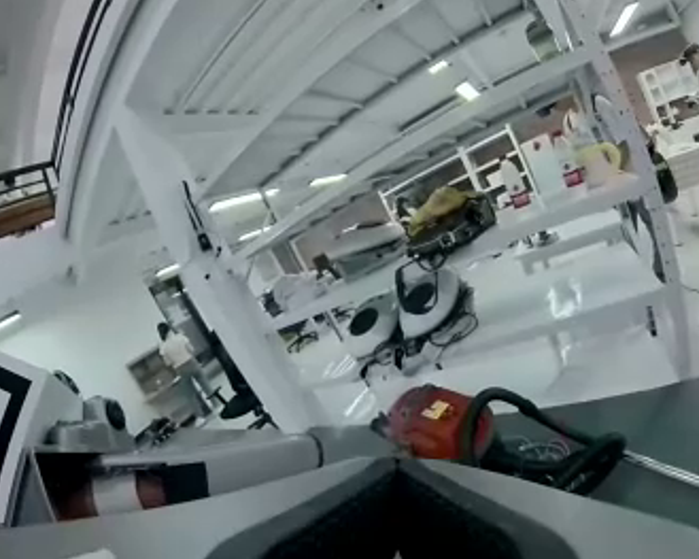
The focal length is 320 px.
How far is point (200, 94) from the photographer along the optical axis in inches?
95.17

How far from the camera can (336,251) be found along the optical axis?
163.7 cm

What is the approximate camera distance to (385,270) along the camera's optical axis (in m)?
1.354

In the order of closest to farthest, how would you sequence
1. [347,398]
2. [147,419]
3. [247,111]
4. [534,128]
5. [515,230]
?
[515,230], [347,398], [247,111], [147,419], [534,128]

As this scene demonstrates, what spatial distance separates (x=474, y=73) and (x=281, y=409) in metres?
4.706

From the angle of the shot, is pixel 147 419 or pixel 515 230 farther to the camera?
pixel 147 419

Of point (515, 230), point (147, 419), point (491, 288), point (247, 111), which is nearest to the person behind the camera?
point (515, 230)

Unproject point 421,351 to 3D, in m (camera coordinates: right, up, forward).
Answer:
(0.303, -0.308, 1.310)

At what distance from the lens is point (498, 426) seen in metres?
1.143

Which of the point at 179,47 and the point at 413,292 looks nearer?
the point at 413,292

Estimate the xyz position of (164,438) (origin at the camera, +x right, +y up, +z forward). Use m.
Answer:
(-2.328, -1.905, 3.498)

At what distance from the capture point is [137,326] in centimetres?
448.0

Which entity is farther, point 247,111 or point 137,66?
point 247,111

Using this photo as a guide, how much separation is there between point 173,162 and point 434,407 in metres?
1.978

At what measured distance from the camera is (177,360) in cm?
428.7

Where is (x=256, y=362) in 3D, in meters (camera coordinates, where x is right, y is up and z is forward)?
(-0.564, -0.487, 1.870)

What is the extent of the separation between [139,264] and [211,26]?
13.347 ft

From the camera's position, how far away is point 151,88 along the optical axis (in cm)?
172.1

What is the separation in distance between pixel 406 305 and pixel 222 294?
1.123m

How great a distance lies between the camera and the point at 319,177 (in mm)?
4687

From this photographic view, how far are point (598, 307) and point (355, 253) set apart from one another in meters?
1.107

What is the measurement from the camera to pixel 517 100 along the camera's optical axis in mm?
1199

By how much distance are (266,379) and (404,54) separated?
187.8 centimetres
